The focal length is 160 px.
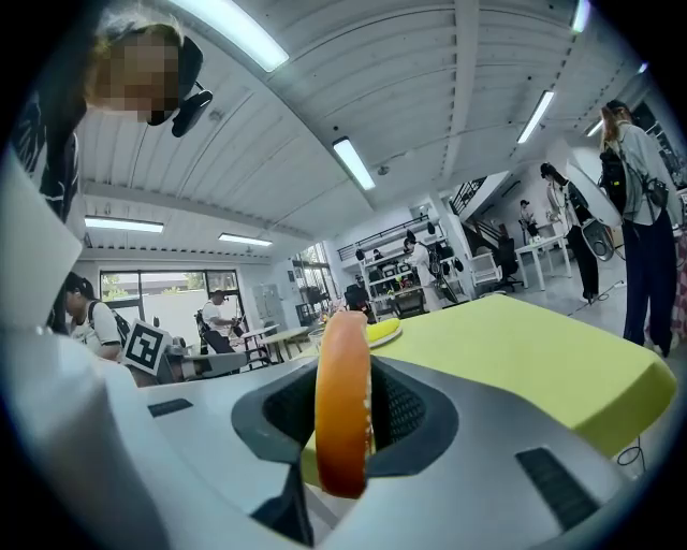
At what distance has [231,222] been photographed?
8.496 feet

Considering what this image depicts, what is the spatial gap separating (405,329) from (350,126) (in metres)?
2.356

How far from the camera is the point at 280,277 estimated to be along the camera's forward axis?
530.6cm

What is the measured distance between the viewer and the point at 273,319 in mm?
4386

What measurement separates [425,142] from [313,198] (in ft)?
7.345

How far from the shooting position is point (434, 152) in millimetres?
2310

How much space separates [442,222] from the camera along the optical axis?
3125 millimetres

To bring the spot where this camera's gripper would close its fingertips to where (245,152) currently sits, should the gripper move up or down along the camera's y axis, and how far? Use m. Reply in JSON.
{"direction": "up", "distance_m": 1.583}

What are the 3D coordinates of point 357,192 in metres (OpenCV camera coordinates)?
(0.233, -1.606, 2.892)

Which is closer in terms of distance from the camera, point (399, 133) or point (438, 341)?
point (438, 341)

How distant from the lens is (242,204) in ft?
7.915

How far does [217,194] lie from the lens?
1.957 metres

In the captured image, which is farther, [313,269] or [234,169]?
[313,269]

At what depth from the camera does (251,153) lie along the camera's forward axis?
156.3 centimetres

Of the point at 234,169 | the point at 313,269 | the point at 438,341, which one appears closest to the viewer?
the point at 438,341

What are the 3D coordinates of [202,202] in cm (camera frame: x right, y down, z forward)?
(-227.6, -118.0, 194.0)

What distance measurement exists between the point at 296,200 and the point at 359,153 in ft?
4.651

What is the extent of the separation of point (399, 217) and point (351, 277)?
299.1 cm

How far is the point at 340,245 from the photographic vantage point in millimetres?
6303

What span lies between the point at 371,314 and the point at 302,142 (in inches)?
141.64

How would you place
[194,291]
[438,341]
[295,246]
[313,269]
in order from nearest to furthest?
[438,341]
[194,291]
[295,246]
[313,269]

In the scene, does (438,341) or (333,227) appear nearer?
(438,341)

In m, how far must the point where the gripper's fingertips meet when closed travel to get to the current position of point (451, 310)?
0.637

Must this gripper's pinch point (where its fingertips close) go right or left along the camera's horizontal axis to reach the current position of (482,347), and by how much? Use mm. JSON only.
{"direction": "right", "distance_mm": 294}

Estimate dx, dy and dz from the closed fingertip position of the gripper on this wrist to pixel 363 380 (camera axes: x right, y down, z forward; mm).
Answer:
(18, 10, -18)

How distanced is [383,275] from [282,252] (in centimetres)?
328.2

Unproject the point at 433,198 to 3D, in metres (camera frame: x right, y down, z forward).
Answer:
(2.013, -1.814, 3.265)
